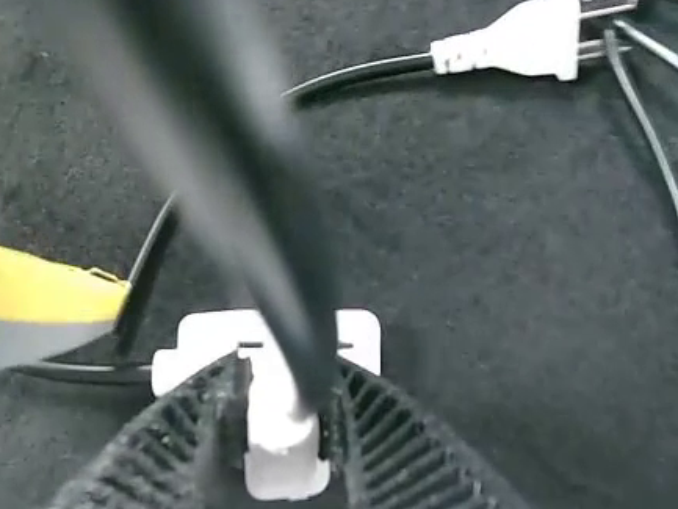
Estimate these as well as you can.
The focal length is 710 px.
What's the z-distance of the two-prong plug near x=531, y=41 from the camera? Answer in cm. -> approx. 19.7 centimetres
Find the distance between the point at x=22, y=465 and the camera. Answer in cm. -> approx. 18.7 centimetres
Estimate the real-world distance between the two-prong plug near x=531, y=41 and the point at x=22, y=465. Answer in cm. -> approx. 17.8 centimetres
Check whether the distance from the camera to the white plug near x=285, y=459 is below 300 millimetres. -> yes
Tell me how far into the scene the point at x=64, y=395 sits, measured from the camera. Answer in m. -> approx. 0.191 metres
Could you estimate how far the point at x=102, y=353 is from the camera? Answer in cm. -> approx. 19.4 centimetres
